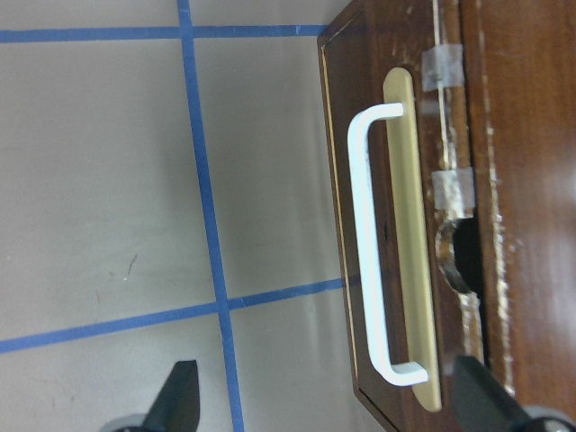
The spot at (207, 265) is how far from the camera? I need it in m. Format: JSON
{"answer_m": 0.373}

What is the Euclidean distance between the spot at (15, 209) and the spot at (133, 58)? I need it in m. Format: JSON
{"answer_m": 0.153}

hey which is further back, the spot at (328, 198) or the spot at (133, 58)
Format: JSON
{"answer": "spot at (328, 198)"}

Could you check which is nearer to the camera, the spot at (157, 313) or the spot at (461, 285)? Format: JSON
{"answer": "spot at (461, 285)"}

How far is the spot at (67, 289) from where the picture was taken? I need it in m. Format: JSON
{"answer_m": 0.343}

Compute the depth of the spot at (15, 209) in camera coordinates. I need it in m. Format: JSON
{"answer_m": 0.329}

